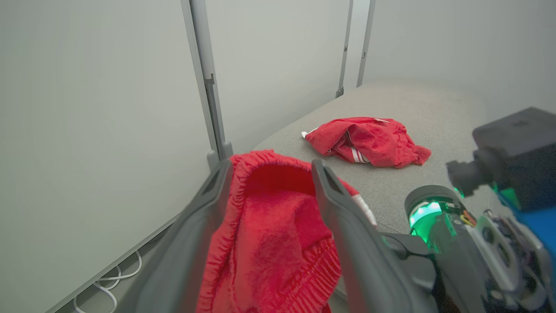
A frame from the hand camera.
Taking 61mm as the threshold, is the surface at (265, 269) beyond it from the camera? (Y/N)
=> Y
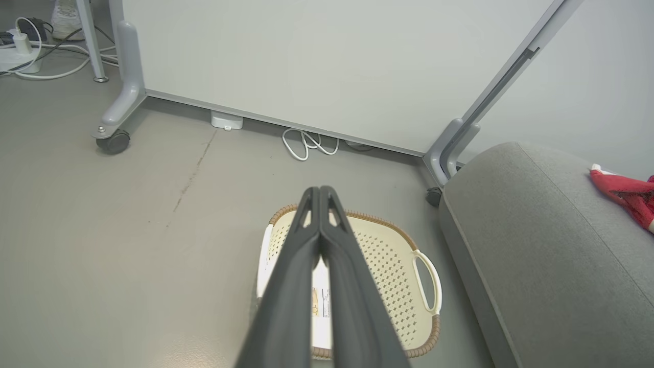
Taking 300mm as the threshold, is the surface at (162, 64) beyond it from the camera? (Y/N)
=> Y
